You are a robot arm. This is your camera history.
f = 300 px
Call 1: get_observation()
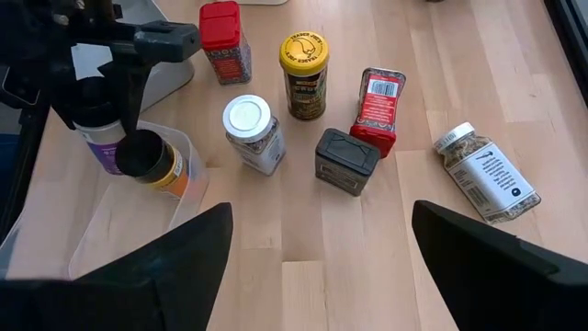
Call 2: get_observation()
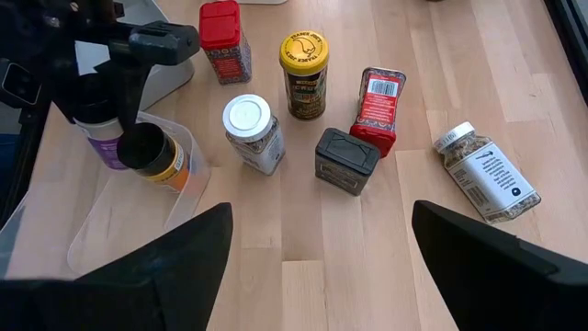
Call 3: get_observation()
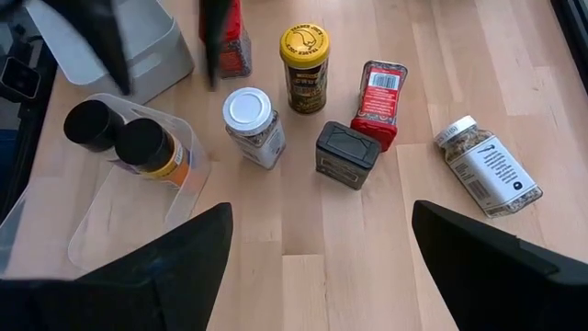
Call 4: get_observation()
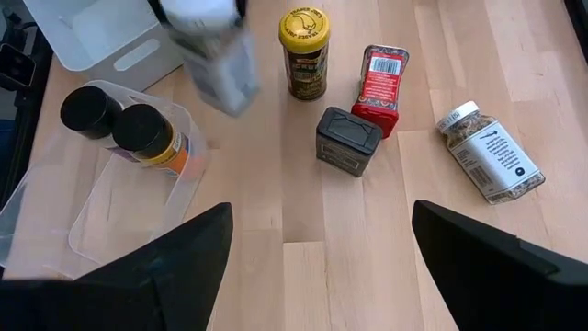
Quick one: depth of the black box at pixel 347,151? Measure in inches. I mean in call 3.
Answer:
11 inches.
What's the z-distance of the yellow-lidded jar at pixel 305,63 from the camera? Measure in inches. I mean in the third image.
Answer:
11 inches.
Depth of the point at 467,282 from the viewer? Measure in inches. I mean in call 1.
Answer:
3 inches.
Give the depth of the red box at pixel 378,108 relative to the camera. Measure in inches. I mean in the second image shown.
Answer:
12 inches.
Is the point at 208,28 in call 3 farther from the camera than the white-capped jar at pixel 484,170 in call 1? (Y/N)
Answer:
N.
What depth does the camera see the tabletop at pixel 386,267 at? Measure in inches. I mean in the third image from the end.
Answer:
13 inches.
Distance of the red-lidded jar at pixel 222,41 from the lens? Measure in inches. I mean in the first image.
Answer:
13 inches.
